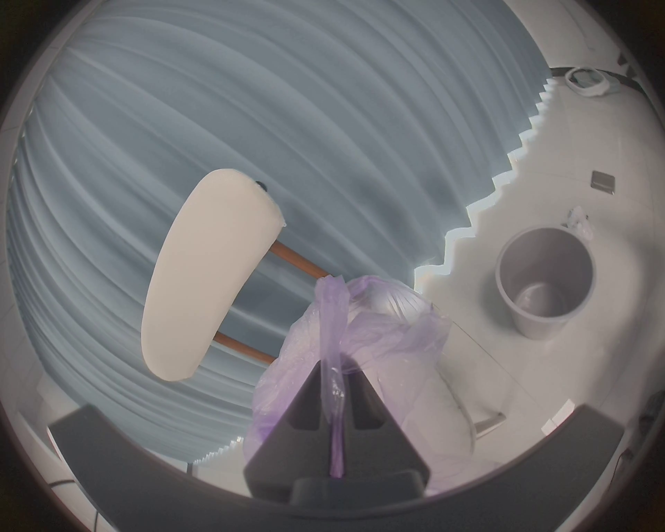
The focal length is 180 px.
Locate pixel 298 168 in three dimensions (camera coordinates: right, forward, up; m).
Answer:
(-0.094, 0.456, 0.273)

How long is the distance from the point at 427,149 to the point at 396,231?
29.2 centimetres

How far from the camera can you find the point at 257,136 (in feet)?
1.290

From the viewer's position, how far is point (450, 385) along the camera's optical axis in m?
0.409

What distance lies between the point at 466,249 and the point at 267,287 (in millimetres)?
761

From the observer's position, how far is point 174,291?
0.274 meters

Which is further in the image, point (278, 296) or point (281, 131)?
point (278, 296)

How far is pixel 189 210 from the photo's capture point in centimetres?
22.5

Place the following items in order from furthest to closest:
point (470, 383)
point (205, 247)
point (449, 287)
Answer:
point (449, 287) > point (470, 383) > point (205, 247)

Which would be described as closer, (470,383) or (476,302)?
(470,383)

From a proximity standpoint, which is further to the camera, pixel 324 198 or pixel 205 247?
pixel 324 198

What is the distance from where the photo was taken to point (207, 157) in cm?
35.5

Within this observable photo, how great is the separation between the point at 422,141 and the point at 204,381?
4.120 feet

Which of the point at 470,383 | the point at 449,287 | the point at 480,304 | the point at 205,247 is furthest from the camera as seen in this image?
the point at 449,287

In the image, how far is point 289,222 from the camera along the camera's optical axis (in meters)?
0.511

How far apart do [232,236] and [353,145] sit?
37.4 centimetres

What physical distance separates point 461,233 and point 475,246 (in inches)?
3.37

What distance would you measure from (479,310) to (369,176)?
53.8 centimetres

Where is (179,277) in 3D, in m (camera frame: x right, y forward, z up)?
(-0.280, 0.266, -0.020)

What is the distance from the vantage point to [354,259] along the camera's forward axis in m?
0.539

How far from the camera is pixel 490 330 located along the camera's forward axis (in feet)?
1.338

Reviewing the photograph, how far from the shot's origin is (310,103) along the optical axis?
343mm

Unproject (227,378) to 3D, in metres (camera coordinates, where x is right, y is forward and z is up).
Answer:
(-0.452, 0.628, -0.482)
